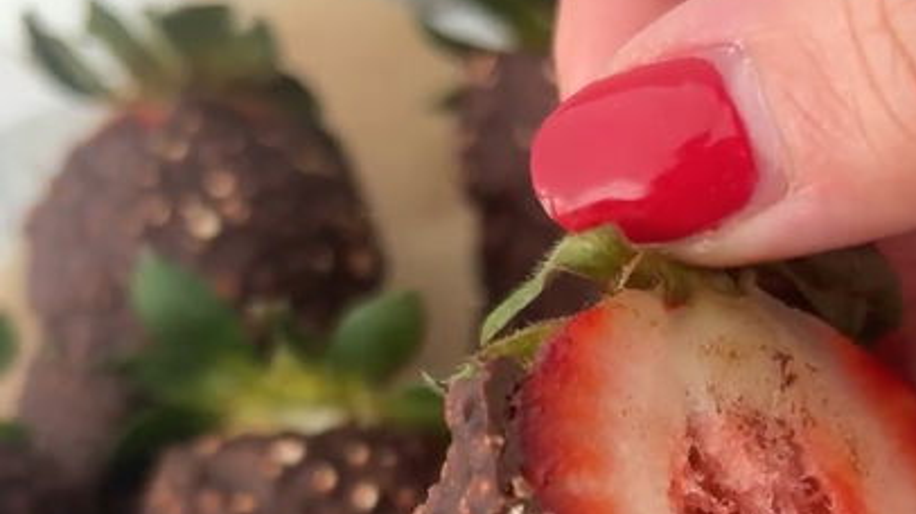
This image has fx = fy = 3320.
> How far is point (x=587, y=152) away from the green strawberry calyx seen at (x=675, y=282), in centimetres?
0.9 cm
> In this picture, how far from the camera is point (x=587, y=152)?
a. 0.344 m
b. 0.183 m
b
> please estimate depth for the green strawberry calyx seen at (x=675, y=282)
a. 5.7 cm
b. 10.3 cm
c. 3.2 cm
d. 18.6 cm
d
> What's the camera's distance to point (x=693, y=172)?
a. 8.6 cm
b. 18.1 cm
b
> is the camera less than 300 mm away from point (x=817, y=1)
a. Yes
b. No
a
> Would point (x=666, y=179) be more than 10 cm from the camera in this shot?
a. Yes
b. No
a
